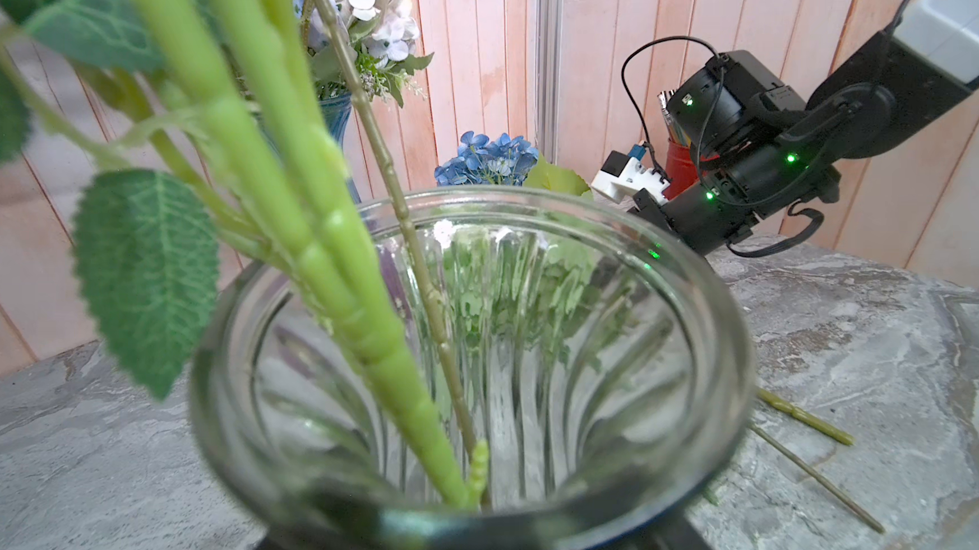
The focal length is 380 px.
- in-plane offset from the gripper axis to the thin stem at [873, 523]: Right by 9.1 in, then down by 6.0 in.
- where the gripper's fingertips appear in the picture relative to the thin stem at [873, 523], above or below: Above.
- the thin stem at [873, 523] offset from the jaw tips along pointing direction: 2.4 in.
